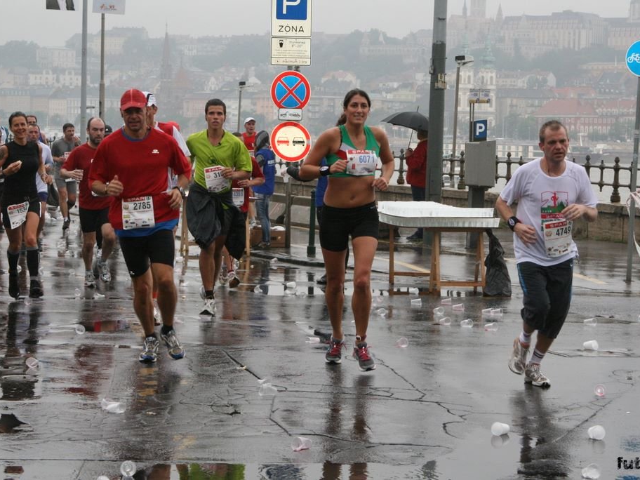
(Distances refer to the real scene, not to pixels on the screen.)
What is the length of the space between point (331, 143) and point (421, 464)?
3.37 metres

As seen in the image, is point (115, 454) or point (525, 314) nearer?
point (115, 454)

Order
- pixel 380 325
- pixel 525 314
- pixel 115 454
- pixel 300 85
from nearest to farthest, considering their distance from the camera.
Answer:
1. pixel 115 454
2. pixel 525 314
3. pixel 380 325
4. pixel 300 85

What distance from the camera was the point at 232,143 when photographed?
37.6ft

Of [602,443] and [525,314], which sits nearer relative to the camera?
[602,443]

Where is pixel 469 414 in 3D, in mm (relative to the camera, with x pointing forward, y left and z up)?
(7210, -820, -954)

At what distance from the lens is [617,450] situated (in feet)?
21.0

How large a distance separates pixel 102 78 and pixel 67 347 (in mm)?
32983

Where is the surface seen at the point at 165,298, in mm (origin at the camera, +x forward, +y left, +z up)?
(8705, 1022, -387)

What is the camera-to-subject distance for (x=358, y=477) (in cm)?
578

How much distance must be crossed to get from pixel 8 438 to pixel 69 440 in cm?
29

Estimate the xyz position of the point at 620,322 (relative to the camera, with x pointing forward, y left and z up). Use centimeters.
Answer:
(1135, -258, -71)

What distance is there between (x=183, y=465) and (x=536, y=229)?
3.08 metres

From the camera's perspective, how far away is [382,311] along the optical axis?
1162cm

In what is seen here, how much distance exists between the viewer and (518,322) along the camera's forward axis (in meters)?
11.3

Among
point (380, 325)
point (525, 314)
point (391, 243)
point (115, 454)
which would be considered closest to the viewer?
point (115, 454)

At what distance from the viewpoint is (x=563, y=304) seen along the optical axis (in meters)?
8.12

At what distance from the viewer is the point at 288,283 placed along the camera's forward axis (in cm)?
1418

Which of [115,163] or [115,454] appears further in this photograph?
[115,163]

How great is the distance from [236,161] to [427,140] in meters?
9.98

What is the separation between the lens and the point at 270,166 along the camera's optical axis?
20204 mm

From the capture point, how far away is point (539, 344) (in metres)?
8.22

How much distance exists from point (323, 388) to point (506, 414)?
3.88 feet
